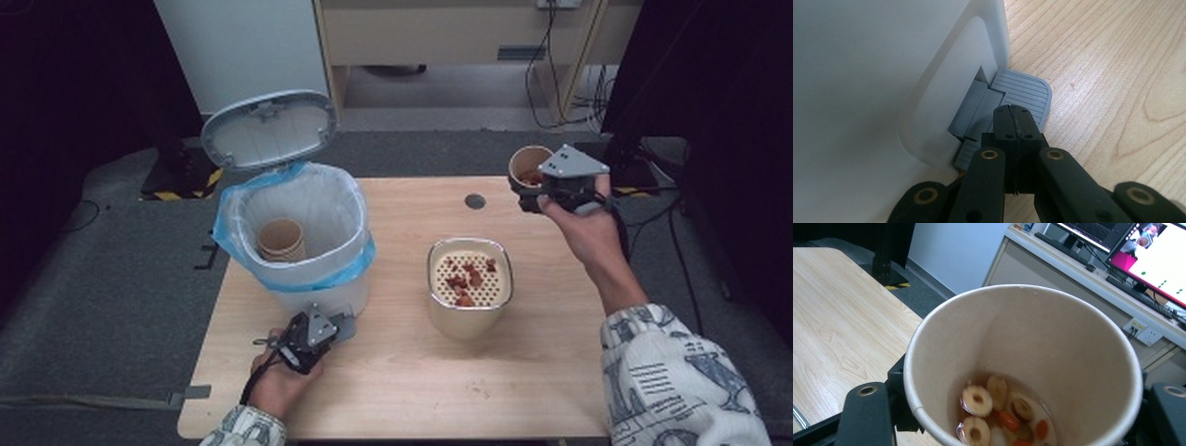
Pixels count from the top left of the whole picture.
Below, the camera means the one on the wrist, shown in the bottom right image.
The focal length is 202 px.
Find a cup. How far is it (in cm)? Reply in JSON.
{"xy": [1014, 338], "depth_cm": 12.6}
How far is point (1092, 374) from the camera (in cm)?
8.8
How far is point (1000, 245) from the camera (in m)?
1.35
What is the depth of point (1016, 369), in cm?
13.9
